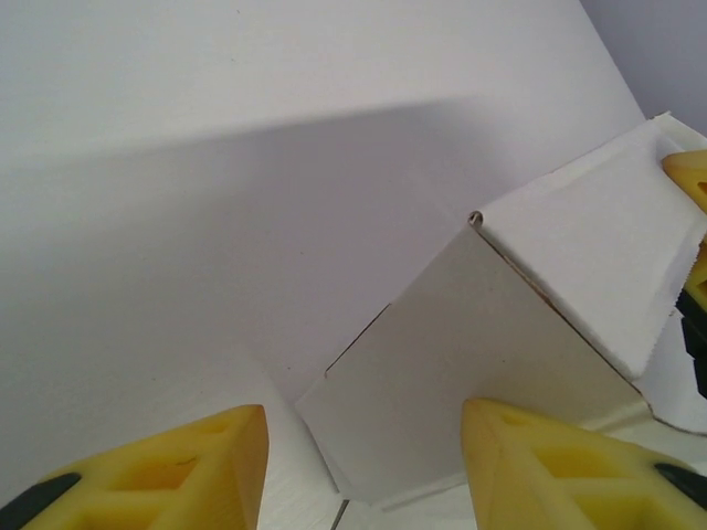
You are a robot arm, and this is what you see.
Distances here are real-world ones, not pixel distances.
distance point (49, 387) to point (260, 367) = 2.4 in
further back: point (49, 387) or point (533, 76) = Point (533, 76)
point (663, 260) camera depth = 3.9 in
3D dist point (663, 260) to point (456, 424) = 2.4 in
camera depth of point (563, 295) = 3.0 in
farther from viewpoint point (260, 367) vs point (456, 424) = Point (260, 367)
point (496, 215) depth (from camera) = 3.2 in
